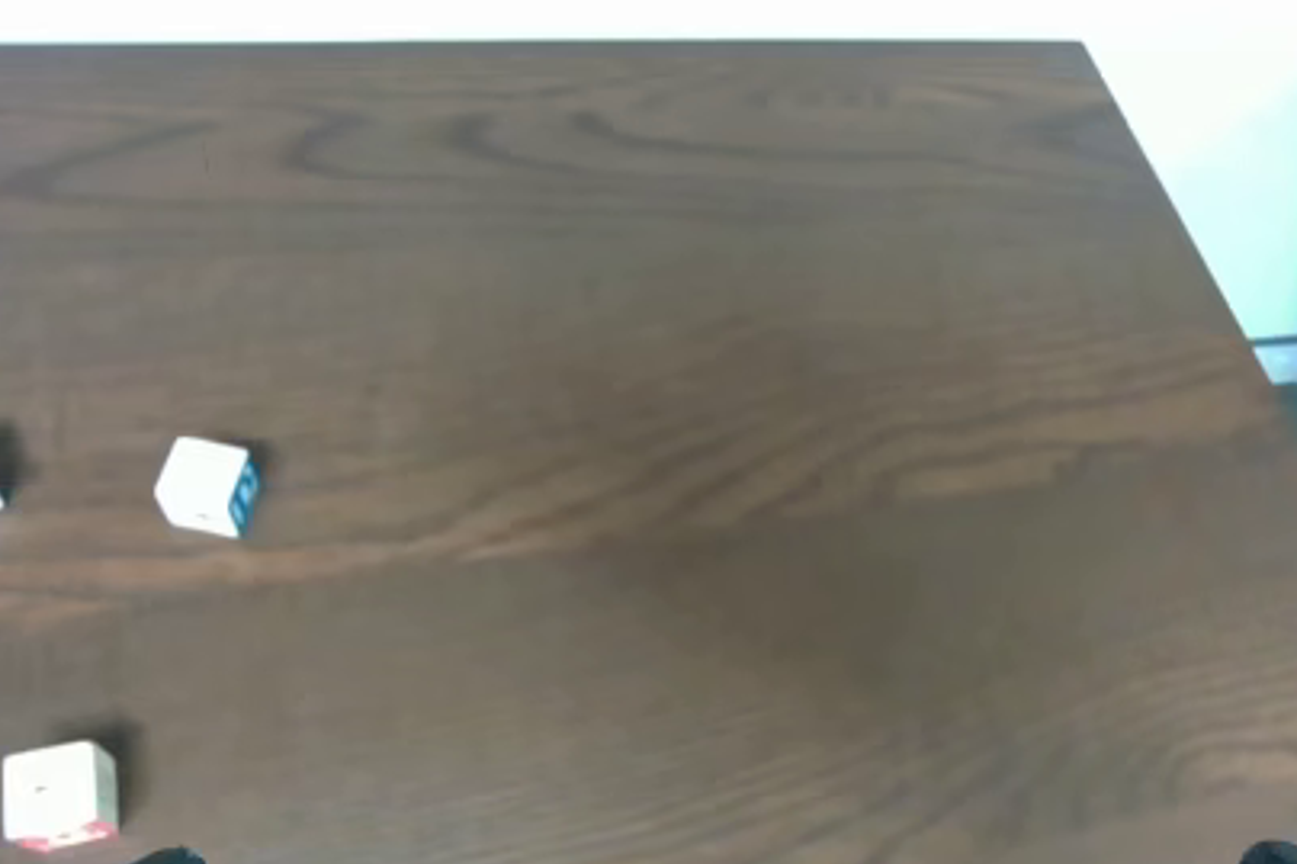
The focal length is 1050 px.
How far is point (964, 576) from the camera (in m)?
0.532
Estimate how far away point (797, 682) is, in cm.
49.0
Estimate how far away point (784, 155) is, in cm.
64.2
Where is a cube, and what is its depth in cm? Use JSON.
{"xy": [207, 489], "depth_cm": 44.6}
